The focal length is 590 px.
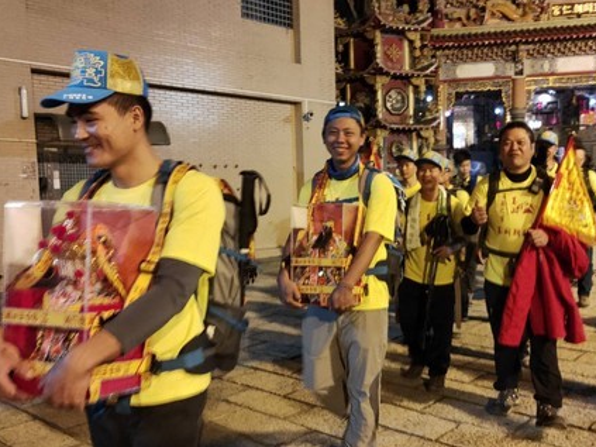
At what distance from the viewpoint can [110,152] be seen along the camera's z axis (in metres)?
1.81

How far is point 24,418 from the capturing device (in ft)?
14.6

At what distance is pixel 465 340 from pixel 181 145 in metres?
8.16

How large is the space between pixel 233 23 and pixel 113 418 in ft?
41.3

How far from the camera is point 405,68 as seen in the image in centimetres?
2189

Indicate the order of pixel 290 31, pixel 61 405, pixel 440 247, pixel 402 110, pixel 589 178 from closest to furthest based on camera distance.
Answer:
1. pixel 61 405
2. pixel 440 247
3. pixel 589 178
4. pixel 290 31
5. pixel 402 110

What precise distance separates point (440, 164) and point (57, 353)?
386 centimetres

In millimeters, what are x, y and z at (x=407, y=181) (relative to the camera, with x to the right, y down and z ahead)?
(1224, -468, 6545)

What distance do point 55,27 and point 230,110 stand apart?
13.0 feet

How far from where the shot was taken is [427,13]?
78.4ft

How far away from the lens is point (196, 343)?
1829 mm

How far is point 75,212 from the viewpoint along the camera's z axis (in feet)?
5.34

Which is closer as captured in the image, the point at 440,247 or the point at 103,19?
the point at 440,247

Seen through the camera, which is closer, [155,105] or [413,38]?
[155,105]

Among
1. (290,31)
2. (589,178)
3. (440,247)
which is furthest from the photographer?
(290,31)

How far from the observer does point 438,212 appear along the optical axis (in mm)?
5024

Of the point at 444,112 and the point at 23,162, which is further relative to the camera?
the point at 444,112

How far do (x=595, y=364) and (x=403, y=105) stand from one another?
17594mm

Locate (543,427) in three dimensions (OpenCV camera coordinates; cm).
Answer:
(164, 137, 384)

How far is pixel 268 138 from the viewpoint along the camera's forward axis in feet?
46.7

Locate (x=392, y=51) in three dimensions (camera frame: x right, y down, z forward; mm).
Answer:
(3461, -6263, 21714)

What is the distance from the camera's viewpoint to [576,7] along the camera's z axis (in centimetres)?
2355

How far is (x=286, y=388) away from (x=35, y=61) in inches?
322
